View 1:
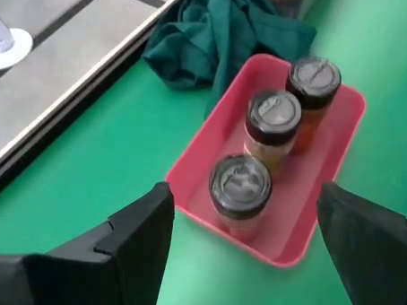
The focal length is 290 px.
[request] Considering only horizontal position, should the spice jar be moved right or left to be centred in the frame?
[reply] Left
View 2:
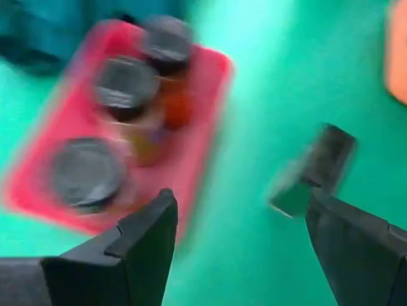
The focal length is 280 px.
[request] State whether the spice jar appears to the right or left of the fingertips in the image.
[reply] Left
